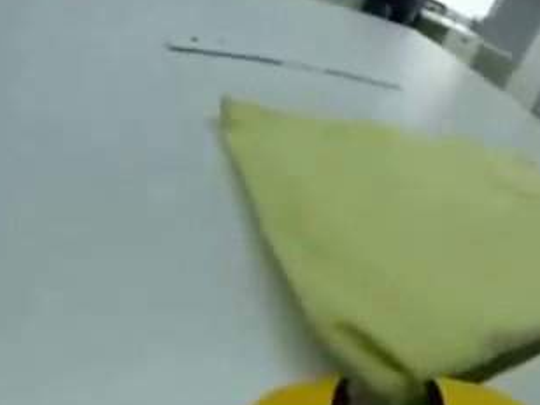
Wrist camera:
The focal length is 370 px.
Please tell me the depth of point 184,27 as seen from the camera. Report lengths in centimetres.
41.2 centimetres
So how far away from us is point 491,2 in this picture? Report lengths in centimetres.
380.0 centimetres
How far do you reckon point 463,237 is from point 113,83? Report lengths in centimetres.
27.9 centimetres
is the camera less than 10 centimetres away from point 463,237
Nope
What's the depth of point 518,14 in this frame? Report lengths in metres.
3.228 metres
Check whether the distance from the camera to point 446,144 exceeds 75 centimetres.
Nope
